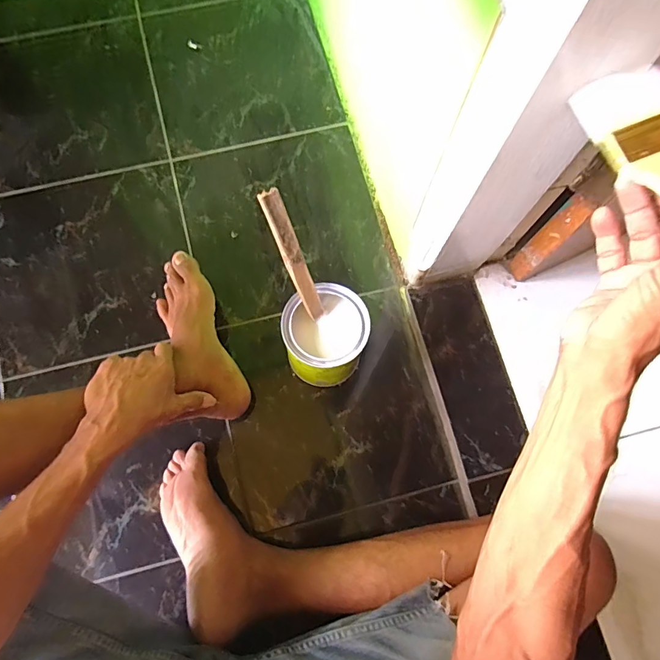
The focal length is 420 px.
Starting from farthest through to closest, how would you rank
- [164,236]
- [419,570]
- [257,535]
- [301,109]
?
1. [301,109]
2. [164,236]
3. [257,535]
4. [419,570]

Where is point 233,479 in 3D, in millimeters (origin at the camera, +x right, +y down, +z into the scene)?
(-134, 211, 558)

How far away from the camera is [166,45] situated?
0.79 meters

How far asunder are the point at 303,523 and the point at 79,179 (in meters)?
0.64

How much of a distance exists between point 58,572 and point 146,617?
0.10 m

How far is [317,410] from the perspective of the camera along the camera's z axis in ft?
1.93

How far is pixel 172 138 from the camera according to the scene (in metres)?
0.72

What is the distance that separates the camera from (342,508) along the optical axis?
0.55m

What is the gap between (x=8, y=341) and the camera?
0.61 m

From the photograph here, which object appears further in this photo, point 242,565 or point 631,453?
point 631,453

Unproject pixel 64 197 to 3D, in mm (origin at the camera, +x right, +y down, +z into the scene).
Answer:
(-419, -202, 689)

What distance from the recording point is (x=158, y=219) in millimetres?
676

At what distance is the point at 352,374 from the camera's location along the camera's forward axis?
0.60 m

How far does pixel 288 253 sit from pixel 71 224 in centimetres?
41.5

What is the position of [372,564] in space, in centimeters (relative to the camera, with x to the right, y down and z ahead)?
(5.2, 28.2, 46.9)

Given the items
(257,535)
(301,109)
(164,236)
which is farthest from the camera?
(301,109)

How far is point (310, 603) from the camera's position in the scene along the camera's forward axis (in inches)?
18.16

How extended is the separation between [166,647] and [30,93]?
865 millimetres

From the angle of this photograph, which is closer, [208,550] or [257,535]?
[208,550]

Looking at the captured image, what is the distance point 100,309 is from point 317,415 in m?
0.36

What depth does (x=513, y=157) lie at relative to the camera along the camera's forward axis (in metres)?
0.39

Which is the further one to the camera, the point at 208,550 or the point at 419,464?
the point at 419,464

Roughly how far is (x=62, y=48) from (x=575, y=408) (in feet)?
3.10
